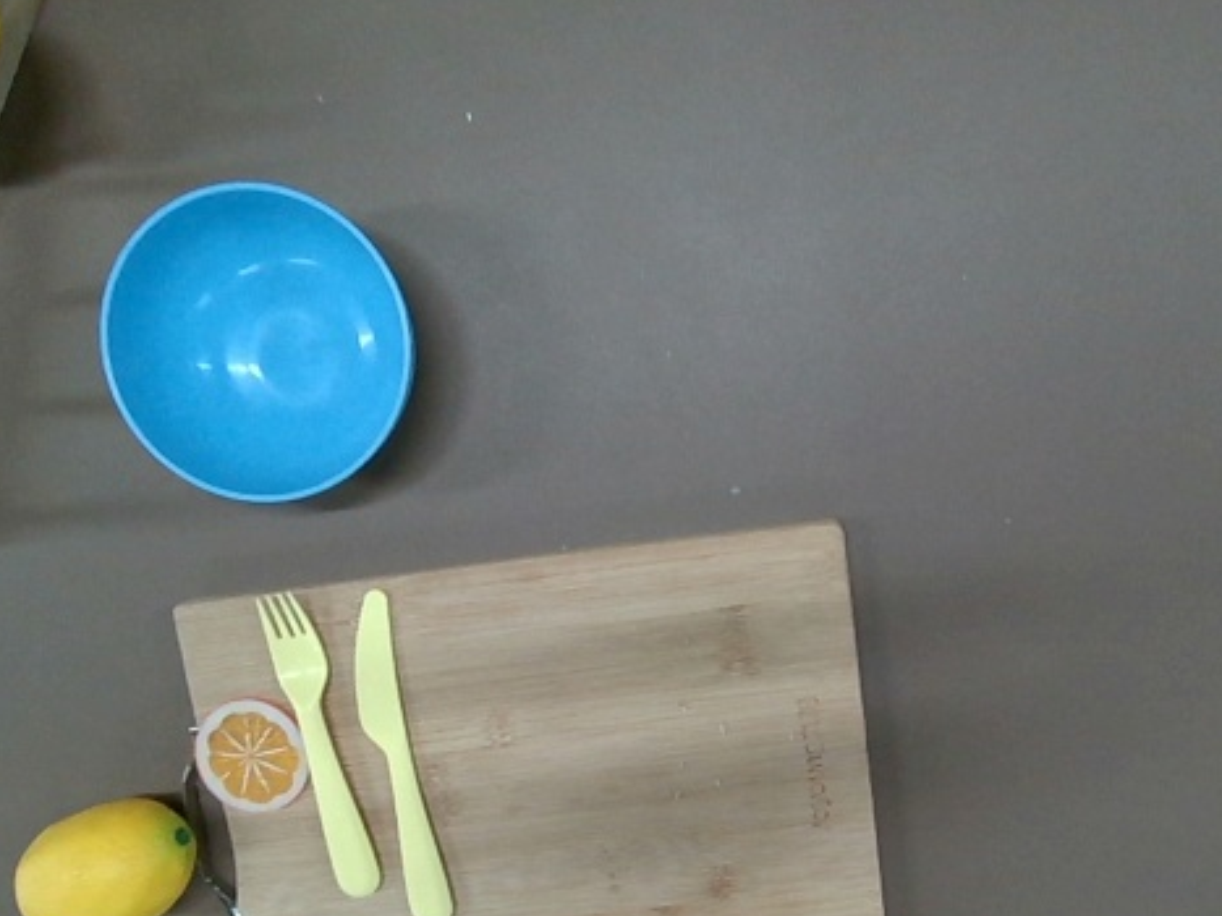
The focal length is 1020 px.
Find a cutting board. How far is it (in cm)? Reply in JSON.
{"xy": [637, 728], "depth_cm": 50.3}
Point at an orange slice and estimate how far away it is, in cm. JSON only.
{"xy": [247, 749], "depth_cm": 50.2}
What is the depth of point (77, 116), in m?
0.47
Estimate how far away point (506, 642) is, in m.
0.50
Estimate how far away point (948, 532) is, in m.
0.50
